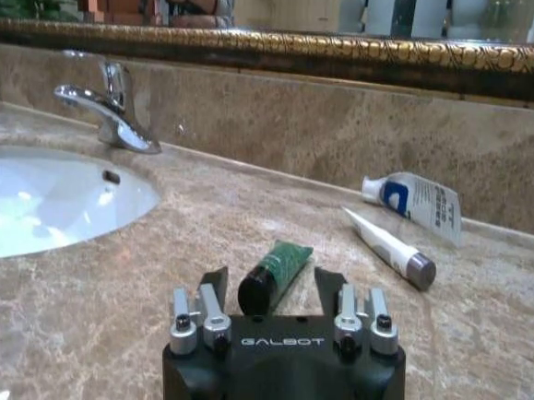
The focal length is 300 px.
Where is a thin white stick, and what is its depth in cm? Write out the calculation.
Location: (389, 247)
Opposite edges: (346, 213), (432, 280)
Size in pixels = √((432 - 346)² + (280 - 213)²) = 109 px
Real size ≈ 10.7 cm
Distance from the camera = focal length × real size / size in pixels = 300 × 10.7 / 109 = 29.4 cm
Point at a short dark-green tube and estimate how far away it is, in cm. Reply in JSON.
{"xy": [275, 277], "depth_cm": 22.5}
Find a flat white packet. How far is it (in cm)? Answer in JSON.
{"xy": [417, 203], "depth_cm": 39.1}
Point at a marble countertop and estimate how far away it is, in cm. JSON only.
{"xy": [98, 298], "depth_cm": 21.7}
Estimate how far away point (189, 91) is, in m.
0.605
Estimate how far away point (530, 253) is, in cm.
35.1
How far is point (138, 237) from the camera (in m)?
0.301
